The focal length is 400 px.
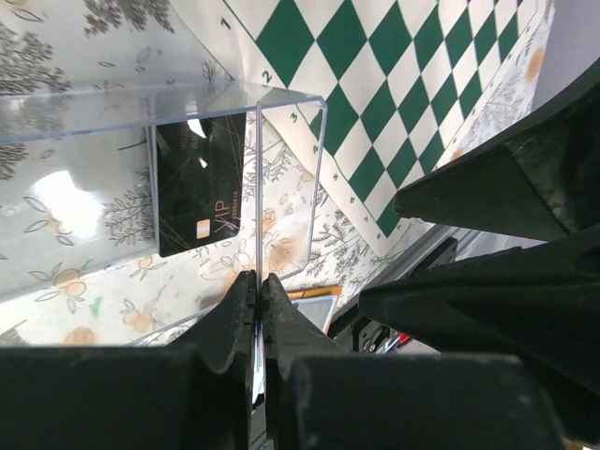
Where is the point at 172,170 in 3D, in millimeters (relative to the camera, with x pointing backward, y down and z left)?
(-198, -28, 64)

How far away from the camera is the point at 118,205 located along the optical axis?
0.20 meters

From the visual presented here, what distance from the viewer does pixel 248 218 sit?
27.0 centimetres

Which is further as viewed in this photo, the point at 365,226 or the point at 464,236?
the point at 464,236

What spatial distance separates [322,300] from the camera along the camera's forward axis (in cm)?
36.6

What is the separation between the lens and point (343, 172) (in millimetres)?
323

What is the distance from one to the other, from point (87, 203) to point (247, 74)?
111 millimetres

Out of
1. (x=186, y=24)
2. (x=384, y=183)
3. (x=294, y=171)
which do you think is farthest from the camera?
(x=384, y=183)

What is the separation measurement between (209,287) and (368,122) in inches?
6.91

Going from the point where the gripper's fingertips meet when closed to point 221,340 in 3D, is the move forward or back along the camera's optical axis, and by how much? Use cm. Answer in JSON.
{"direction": "back", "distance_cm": 6.7}

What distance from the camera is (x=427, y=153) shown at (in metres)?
0.41

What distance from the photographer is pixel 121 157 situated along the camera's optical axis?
0.19 m

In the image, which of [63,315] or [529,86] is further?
[529,86]

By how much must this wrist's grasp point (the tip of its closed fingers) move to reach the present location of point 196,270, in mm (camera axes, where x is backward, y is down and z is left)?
(-106, 9, 51)

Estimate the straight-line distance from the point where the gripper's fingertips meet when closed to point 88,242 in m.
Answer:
0.10

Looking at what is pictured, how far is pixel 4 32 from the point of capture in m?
0.14

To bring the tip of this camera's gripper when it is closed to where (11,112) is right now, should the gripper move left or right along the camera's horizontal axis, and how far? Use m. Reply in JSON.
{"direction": "left", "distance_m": 0.088}

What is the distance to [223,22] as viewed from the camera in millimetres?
202

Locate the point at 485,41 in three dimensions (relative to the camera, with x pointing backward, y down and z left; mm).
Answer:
(-404, -176, -177)

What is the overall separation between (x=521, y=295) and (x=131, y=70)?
0.18m

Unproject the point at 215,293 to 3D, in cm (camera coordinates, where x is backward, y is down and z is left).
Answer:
(-27.5, 4.8, 5.9)

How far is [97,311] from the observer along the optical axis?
0.21m

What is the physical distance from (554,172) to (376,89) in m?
0.17

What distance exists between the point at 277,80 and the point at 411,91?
0.15 metres

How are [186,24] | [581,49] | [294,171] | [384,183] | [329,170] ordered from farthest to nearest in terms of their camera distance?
1. [581,49]
2. [384,183]
3. [329,170]
4. [294,171]
5. [186,24]

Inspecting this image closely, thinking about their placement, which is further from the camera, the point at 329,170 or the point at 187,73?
the point at 329,170

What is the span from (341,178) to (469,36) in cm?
18.8
